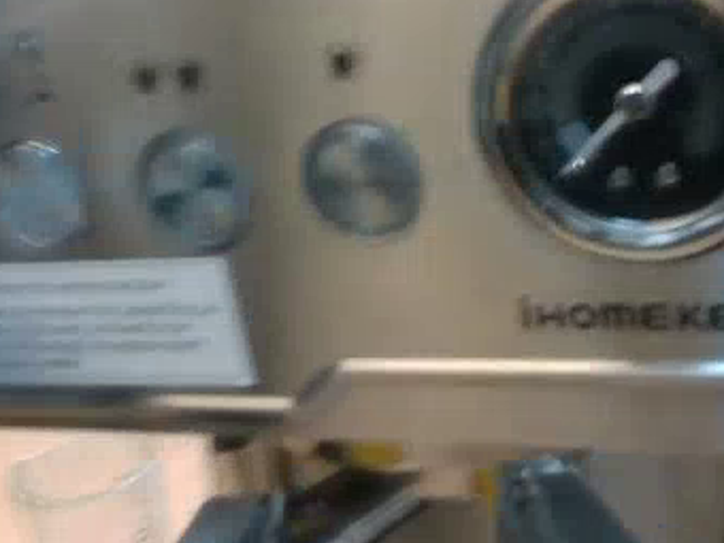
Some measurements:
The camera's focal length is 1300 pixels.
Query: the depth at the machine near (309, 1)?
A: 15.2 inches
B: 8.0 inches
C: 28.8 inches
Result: B
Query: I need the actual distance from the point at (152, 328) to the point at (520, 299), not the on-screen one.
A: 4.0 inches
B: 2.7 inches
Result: B
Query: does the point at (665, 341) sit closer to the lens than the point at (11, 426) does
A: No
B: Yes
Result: B
